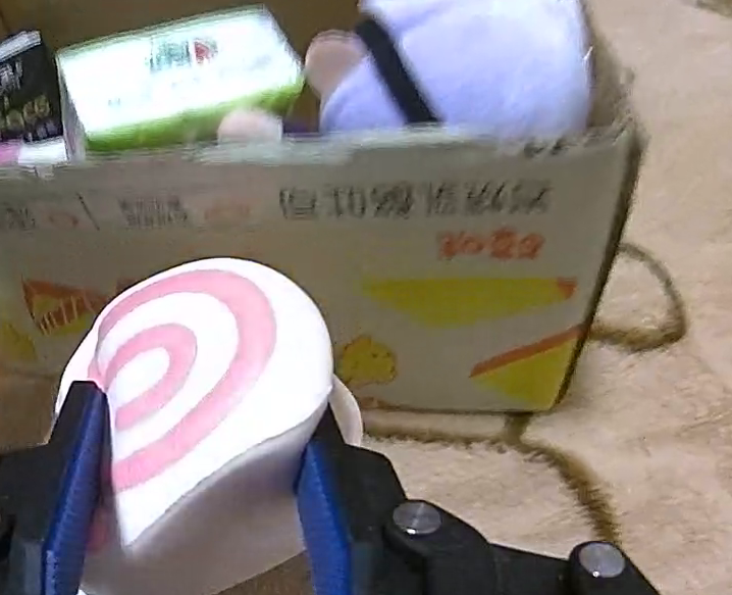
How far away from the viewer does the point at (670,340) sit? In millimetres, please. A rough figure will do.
207
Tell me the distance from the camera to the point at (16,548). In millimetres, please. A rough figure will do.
67
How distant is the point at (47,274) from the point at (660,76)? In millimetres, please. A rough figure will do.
309
